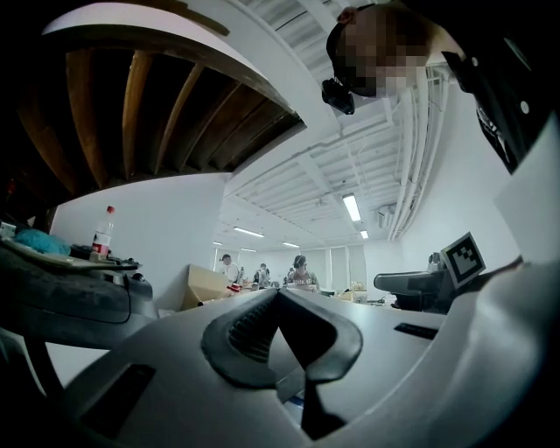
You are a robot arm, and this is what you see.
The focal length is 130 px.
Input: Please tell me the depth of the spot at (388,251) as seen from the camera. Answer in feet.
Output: 13.3
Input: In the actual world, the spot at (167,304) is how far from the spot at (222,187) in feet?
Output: 5.3
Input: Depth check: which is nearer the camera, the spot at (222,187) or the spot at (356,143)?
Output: spot at (356,143)
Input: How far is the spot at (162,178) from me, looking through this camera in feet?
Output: 3.6
